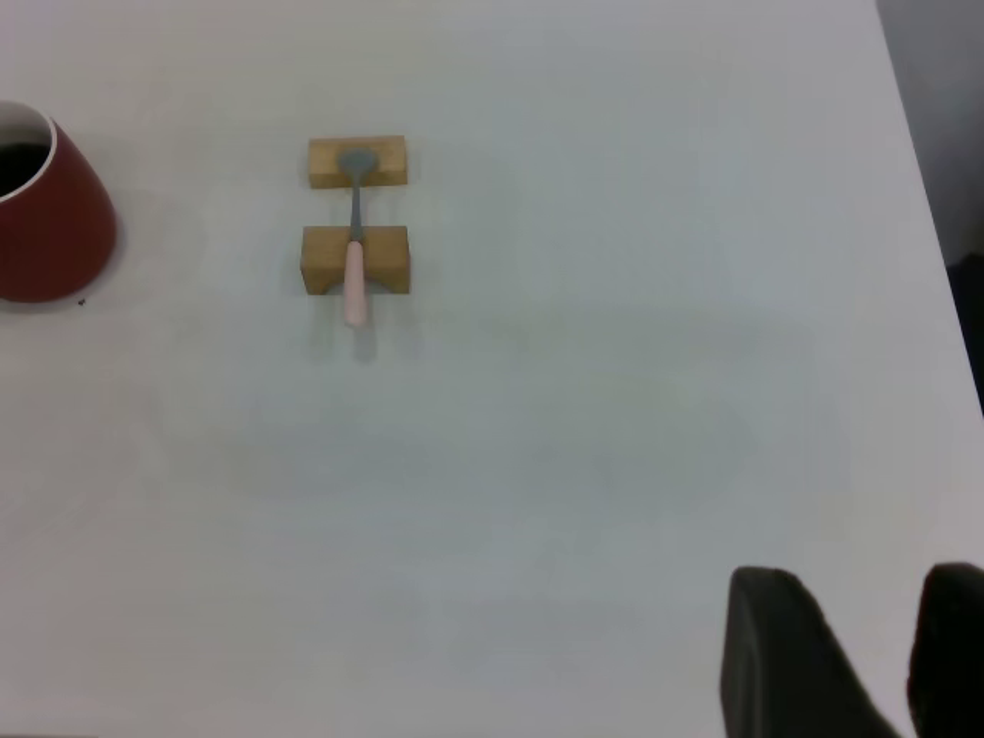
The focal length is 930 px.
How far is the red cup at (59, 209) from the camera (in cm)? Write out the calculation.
Physical size ≈ 9.9 cm
Endpoints: (59, 125), (59, 299)
Size in pixels = 299 - 125 = 174 px
Distance = focal length * physical size / size in pixels = 930 * 9.9 / 174 = 52.9 cm
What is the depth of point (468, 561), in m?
0.477
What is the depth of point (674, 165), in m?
0.604
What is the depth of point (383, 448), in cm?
50.5
